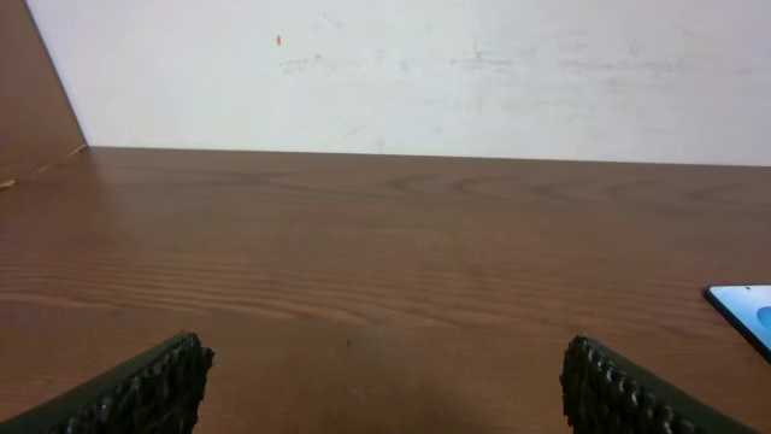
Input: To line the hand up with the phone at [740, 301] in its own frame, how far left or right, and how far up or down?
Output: Right: 29.8 cm, then down: 13.7 cm.
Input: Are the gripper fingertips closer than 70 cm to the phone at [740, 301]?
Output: Yes.
